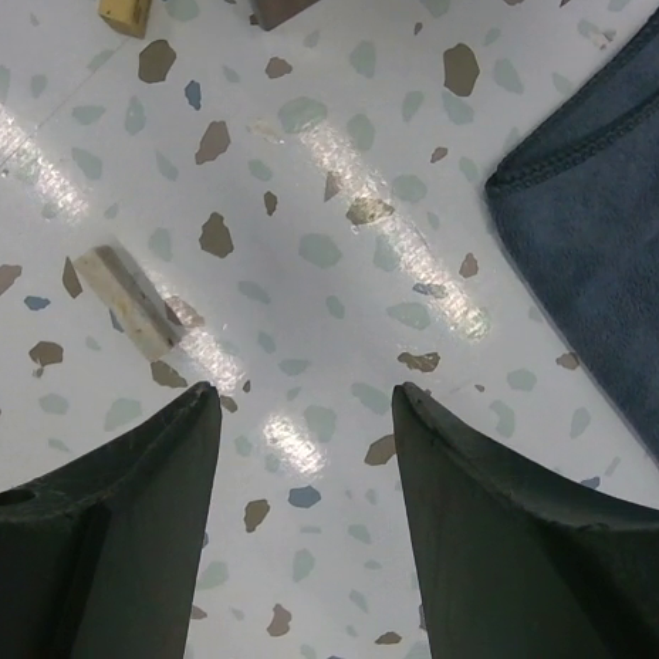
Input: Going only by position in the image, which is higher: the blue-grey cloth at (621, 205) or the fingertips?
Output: The blue-grey cloth at (621, 205)
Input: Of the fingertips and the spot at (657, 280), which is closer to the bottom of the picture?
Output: The fingertips
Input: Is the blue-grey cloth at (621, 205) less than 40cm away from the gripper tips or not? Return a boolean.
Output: True
